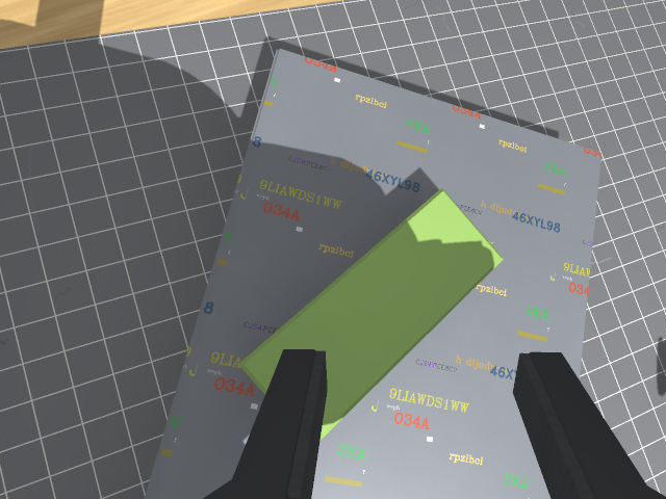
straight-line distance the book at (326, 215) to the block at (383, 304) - 36 mm.
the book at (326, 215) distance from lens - 146 mm.
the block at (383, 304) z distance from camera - 128 mm.
